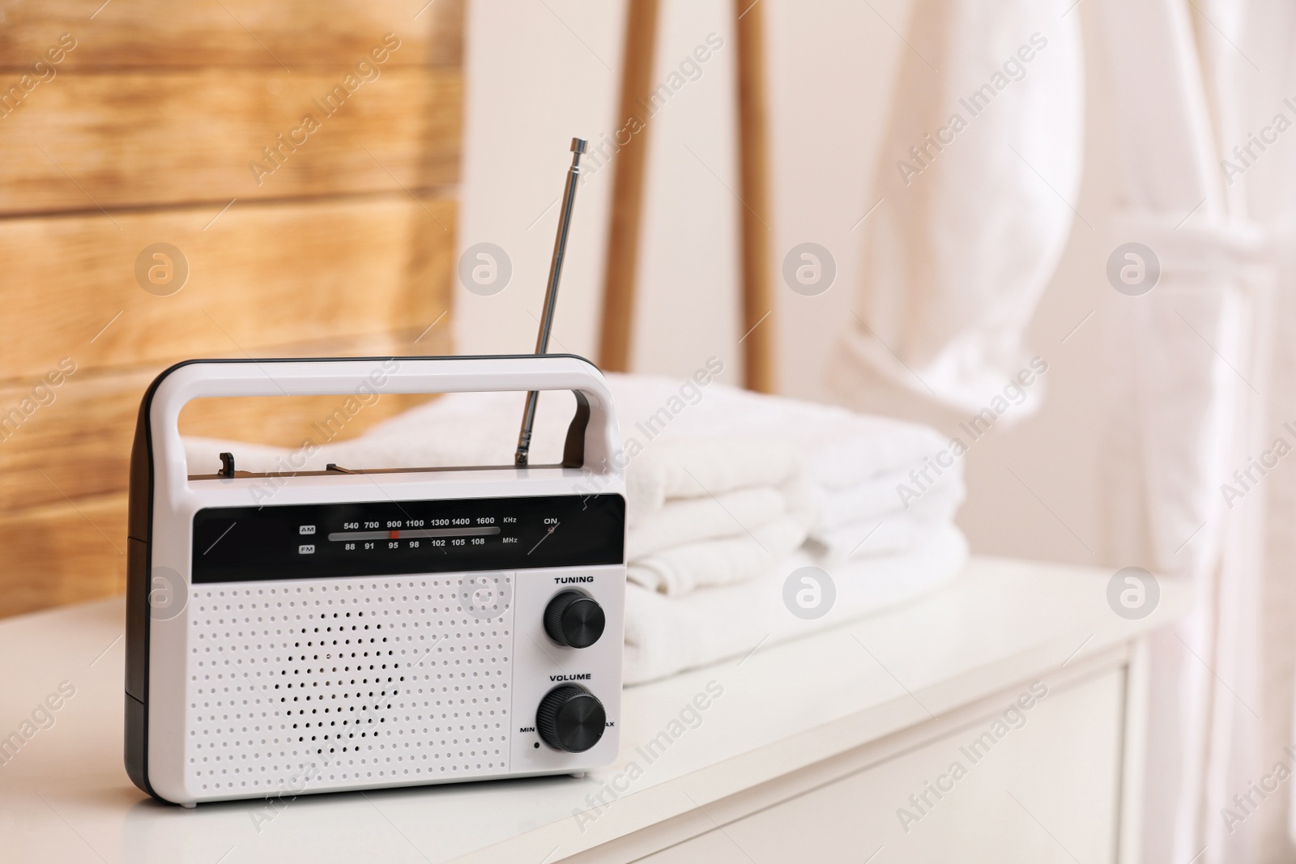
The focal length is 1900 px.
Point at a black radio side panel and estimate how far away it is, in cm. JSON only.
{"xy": [139, 602], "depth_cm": 83.6}
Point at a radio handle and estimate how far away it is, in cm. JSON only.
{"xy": [381, 381], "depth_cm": 85.2}
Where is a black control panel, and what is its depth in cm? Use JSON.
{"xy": [407, 538], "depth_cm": 86.7}
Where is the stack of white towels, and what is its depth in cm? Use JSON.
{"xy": [712, 504], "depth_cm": 109.0}
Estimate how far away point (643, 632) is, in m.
1.030
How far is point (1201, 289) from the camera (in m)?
1.468
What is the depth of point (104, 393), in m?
1.258
